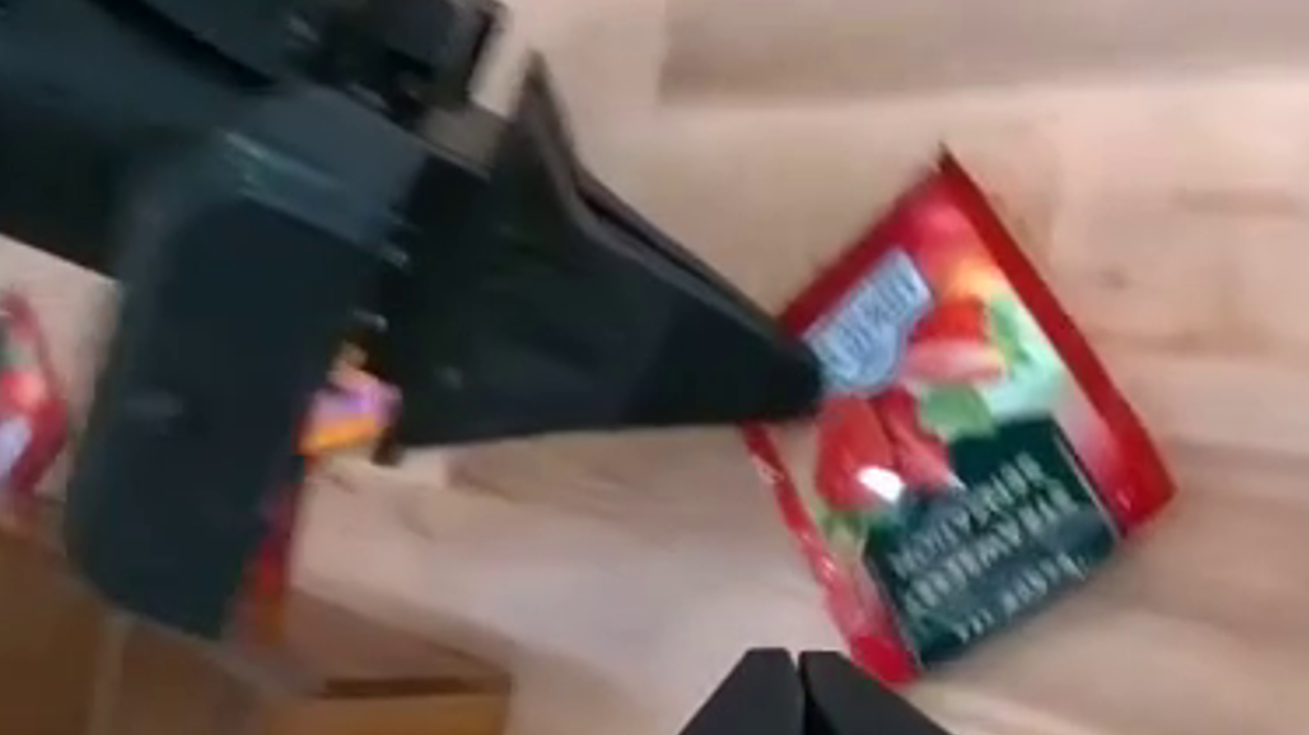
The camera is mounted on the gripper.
Before I pick it up, is the red tea sachet located at (974,477) wider than 8.9cm? Write 1 for yes and 0 for no.
=> 0
What's the range from the camera to the red tea sachet located at (974,477)? I need it in centimeters. Number only.
=> 19.2
